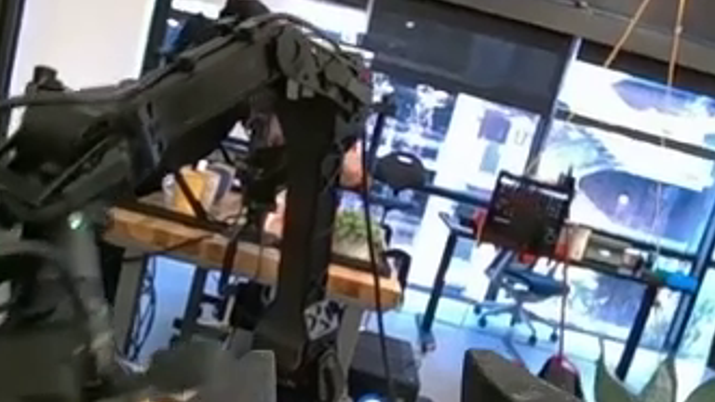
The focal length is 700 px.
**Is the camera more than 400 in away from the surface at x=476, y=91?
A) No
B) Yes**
A

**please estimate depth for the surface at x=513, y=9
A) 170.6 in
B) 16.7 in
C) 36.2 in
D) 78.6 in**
A

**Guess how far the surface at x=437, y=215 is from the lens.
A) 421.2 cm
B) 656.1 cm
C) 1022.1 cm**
A

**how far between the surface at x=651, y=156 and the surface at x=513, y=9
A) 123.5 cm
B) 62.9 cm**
A

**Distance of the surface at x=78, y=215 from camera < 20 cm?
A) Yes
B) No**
B

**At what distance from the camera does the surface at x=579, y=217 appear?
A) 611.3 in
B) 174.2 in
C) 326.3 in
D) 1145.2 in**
B

